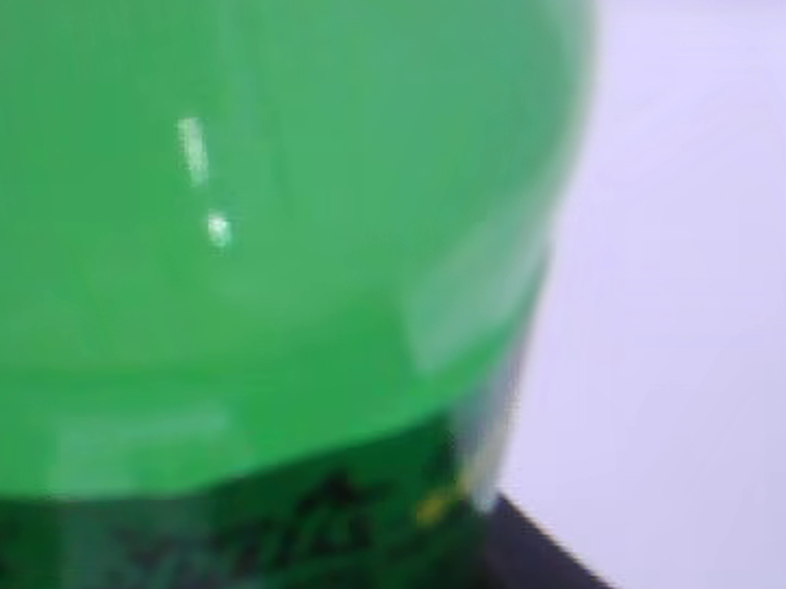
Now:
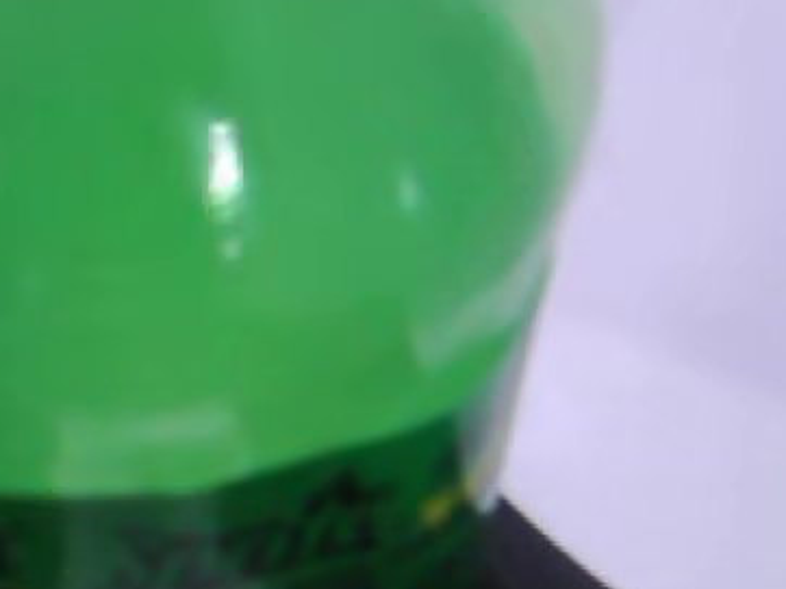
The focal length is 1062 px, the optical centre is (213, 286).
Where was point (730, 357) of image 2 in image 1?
[776, 78]
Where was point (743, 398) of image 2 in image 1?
out of view
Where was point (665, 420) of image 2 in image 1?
[705, 151]
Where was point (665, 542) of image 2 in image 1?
[724, 276]
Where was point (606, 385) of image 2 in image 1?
[627, 126]
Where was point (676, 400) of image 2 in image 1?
[716, 130]
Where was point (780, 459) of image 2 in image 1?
out of view
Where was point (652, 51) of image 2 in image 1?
out of view
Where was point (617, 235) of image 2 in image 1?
out of view
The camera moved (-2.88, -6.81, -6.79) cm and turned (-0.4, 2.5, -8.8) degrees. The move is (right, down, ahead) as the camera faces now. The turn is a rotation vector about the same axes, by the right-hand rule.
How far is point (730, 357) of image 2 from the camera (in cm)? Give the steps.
Match in image 1: (776, 78)
Lens distortion: small
Corrected for the turn = (776, 78) rotated by (0.4, -2.5, 8.8) degrees = (744, 158)
Parallax in y = 158 - 357 = -199 px
Pixels from centre = 158 - 286 = -128 px
Depth = (focal length * move down - pixels from centre * move ahead) / parallax = (1062 * (-6.81) - (-128) * (-6.79)) / (-199) = (-7232.22 - 869.12) / (-199) = -8101.34 / (-199) = 40.7 cm
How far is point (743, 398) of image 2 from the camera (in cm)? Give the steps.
Match in image 1: out of view, so can't triangulate
Estimated depth: about 39.5 cm
